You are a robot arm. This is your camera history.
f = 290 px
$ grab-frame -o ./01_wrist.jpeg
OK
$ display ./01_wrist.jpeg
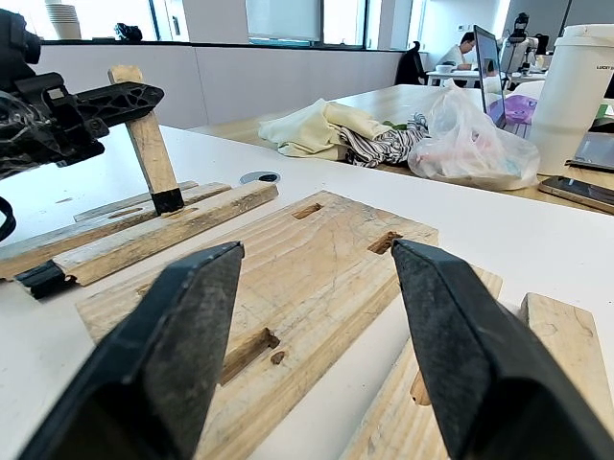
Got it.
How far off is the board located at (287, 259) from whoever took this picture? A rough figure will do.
about 22 centimetres
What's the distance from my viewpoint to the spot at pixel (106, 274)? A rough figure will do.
about 24 centimetres
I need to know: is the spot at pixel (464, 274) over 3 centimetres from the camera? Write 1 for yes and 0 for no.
1
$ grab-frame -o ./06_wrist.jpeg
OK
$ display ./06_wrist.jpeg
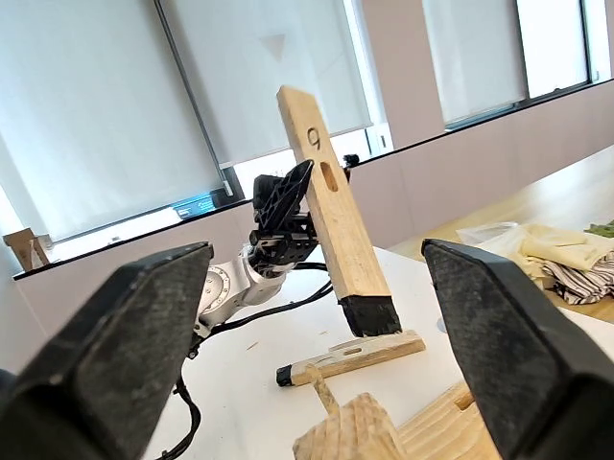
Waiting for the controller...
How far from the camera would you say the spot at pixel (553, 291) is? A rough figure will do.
about 52 centimetres
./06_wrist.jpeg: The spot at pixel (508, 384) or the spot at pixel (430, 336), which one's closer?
the spot at pixel (508, 384)
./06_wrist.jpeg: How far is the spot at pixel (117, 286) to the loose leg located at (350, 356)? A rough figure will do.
about 47 centimetres
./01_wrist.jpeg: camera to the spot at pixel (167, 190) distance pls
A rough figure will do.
about 30 centimetres
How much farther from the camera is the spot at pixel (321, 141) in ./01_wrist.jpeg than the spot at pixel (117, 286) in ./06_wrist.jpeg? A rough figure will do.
46 centimetres
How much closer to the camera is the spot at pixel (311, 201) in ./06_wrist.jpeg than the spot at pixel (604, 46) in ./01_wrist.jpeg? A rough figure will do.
14 centimetres
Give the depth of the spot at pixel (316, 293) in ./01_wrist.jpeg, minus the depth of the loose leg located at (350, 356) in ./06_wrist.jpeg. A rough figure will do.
-29 centimetres
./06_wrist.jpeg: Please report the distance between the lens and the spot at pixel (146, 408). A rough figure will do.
about 7 centimetres
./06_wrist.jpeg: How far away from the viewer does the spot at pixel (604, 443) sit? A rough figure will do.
about 4 centimetres
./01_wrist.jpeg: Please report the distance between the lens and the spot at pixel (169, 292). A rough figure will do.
about 6 centimetres
